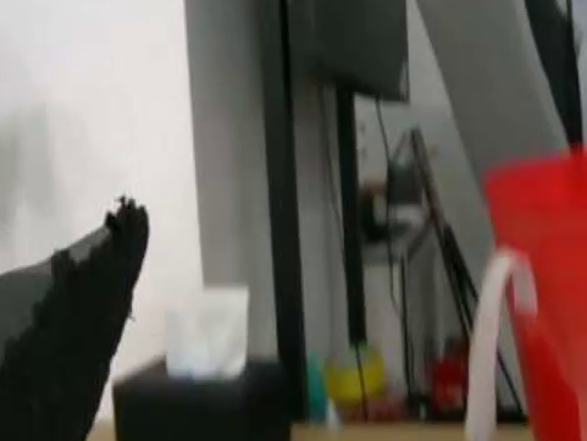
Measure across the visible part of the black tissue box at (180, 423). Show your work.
True size ≈ 22.7 cm
Edges: (115, 423), (289, 423)
Apparent size = 289 - 115 = 174 px
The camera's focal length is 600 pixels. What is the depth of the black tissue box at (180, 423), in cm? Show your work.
Distance = focal length · true size / apparent size = 600 · 22.7 / 174 = 78.3 cm
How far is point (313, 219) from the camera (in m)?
1.212
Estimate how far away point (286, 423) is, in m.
0.820
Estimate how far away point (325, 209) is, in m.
1.331
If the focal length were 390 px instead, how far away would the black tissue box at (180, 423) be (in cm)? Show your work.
Distance = focal length · true size / apparent size = 390 · 22.7 / 174 = 50.9 cm
